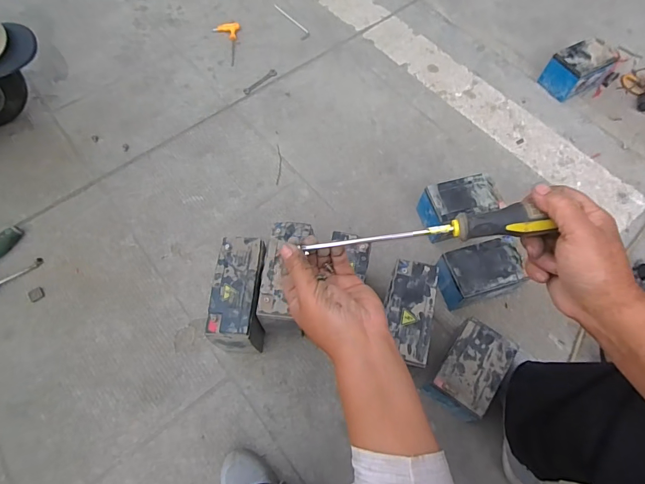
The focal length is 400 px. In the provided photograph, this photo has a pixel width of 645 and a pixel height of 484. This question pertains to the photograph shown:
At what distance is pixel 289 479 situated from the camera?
0.708 m

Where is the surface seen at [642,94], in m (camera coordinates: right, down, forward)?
(0.936, -0.432, 1.157)

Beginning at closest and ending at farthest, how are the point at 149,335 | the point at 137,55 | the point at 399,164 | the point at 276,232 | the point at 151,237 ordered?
the point at 276,232
the point at 149,335
the point at 151,237
the point at 399,164
the point at 137,55

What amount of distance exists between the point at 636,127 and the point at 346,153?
82.4 centimetres

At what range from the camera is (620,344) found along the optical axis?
31.8 cm

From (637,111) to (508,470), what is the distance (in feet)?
3.467

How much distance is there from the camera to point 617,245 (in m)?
0.321

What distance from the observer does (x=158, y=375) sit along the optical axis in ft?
2.572

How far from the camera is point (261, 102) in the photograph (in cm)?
111.2

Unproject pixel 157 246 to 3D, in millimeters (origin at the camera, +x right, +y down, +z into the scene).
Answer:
(-381, 10, 910)

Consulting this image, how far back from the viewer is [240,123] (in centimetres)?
108.4

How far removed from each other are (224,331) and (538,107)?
3.493 feet

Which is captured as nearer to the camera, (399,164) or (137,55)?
(399,164)

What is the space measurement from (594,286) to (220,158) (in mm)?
897

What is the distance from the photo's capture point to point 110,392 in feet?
2.549

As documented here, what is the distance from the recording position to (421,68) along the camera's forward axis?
1.191 metres

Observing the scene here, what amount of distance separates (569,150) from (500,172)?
217 mm

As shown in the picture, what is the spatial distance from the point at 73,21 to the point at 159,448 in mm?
1342

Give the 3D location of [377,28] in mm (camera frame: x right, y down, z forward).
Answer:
(177, -694, 1284)

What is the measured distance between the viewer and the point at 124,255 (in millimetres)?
899

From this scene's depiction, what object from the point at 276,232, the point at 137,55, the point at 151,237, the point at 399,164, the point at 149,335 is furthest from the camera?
the point at 137,55

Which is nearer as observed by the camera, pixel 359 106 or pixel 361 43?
pixel 359 106

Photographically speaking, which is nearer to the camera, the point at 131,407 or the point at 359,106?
the point at 131,407
